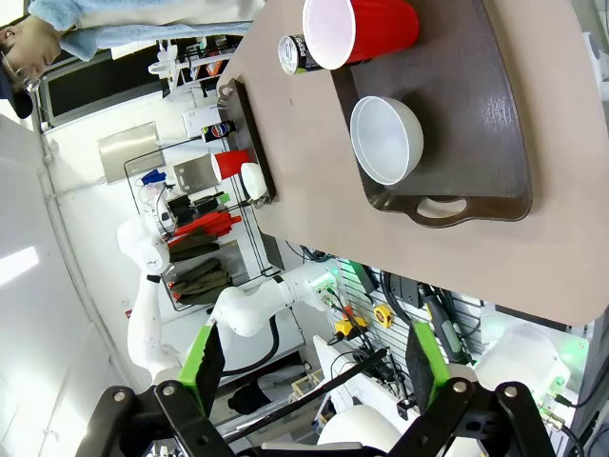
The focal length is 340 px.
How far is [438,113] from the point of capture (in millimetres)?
369

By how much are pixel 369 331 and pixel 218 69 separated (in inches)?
117.66

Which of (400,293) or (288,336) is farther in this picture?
(288,336)

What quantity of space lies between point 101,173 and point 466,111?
13.956 ft

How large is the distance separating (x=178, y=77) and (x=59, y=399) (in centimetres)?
335.5

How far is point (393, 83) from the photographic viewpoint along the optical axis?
1.353 ft

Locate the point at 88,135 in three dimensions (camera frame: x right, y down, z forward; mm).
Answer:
(-2645, -1215, 3486)

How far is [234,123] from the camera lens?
1.110m

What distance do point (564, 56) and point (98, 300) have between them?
4650 millimetres

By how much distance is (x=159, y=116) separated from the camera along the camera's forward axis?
12.316 ft

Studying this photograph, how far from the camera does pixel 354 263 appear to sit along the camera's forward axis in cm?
99.3

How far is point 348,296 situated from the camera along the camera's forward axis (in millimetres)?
1140

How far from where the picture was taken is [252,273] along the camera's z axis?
14.508ft

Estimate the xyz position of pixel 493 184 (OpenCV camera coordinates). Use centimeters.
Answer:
(20.7, -5.6, 33.7)

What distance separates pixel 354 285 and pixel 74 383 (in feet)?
10.589

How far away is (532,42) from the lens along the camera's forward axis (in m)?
0.229

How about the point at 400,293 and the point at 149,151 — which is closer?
the point at 400,293

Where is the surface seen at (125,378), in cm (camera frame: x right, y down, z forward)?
(-239.7, 190.1, 387.2)

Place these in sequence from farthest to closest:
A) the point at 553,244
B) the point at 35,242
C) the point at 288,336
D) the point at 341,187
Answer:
1. the point at 288,336
2. the point at 35,242
3. the point at 341,187
4. the point at 553,244

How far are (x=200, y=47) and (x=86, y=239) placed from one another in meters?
2.655

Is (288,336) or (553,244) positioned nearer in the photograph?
(553,244)

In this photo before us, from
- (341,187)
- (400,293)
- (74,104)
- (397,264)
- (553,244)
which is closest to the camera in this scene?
(553,244)

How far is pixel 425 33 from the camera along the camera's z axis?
1.082 ft
